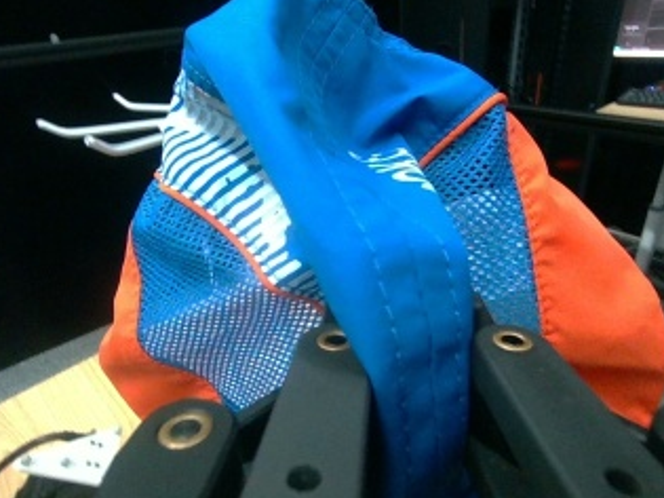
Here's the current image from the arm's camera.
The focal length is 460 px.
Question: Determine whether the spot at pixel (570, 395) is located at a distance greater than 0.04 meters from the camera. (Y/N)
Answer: Y.

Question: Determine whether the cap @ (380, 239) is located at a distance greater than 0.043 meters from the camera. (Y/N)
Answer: Y.

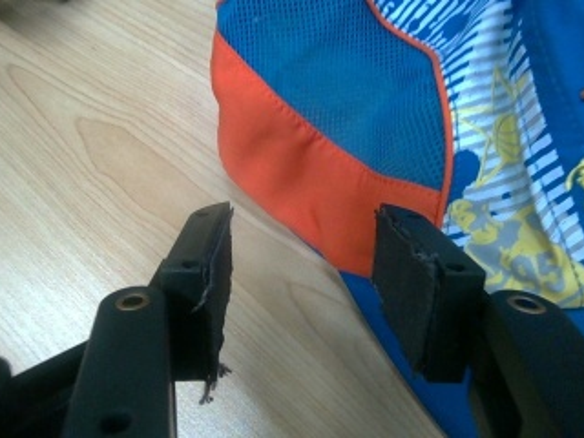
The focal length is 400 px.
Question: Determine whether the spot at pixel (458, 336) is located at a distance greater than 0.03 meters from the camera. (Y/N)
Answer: Y.

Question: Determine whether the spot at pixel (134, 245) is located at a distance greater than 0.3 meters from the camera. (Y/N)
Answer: N.

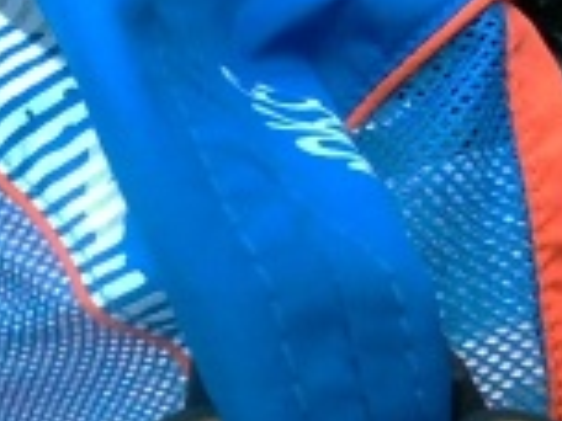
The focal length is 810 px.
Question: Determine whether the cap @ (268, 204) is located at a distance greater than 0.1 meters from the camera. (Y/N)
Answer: N.

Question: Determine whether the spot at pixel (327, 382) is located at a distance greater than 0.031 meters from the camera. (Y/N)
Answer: Y.

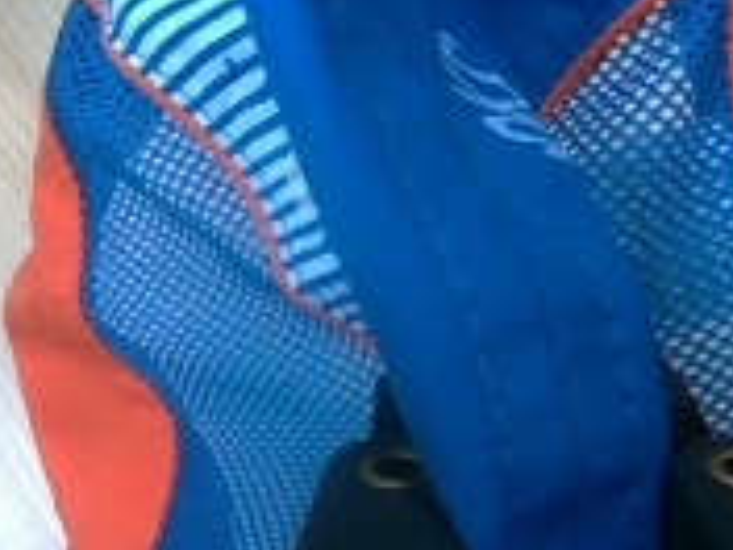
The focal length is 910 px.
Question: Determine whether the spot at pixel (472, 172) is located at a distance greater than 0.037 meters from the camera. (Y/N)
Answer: Y.

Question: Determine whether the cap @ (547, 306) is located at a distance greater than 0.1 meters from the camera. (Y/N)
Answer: N.

